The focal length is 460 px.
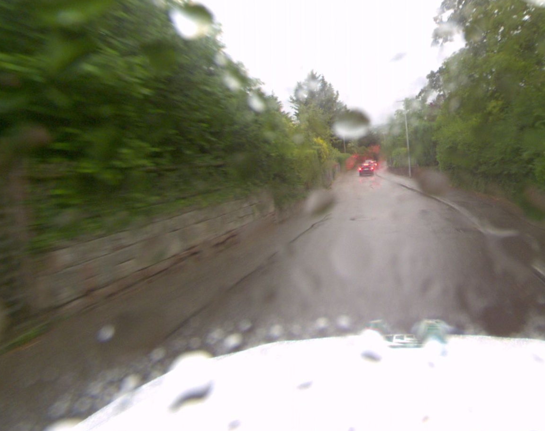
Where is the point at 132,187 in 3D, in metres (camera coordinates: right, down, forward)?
(-1.73, -0.40, 6.81)

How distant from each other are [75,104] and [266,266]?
10.7 feet

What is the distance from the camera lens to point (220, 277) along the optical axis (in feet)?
22.9

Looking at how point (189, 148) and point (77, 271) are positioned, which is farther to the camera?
point (189, 148)

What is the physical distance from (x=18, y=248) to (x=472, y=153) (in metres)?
14.9

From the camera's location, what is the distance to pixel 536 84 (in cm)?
1042

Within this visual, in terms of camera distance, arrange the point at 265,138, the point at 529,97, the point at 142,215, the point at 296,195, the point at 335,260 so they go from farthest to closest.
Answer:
the point at 296,195, the point at 265,138, the point at 529,97, the point at 335,260, the point at 142,215

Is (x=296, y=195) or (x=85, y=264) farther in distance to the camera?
(x=296, y=195)

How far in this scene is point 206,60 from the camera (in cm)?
859

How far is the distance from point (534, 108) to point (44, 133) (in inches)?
363

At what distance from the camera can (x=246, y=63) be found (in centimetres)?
1042

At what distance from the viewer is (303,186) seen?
16587mm

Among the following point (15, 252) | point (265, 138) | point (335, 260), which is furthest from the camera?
point (265, 138)

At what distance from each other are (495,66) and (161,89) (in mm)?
7271

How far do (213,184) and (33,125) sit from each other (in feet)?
12.8

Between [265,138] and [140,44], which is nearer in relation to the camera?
[140,44]

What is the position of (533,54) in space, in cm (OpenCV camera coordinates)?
(728, -442, 1122)

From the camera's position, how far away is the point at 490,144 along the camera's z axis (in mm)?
13148

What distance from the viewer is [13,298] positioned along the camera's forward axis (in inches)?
196

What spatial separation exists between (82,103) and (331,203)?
1494 cm

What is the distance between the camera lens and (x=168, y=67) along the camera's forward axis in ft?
22.9

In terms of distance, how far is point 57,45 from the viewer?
17.9 ft

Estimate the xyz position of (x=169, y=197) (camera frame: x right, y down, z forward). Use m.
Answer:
(-1.41, -0.30, 7.55)
